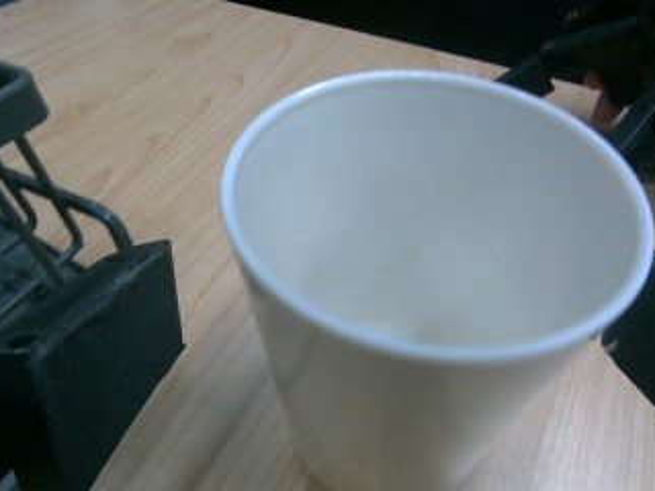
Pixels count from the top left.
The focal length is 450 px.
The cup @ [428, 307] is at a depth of 142 millimeters.
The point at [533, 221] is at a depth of 102 millimeters.
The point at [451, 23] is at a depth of 1003 millimeters.
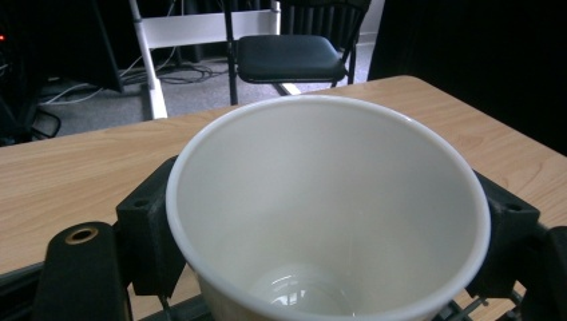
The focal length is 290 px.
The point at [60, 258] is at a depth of 57 millimeters.
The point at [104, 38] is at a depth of 1252 millimeters.
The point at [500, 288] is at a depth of 72 millimeters.
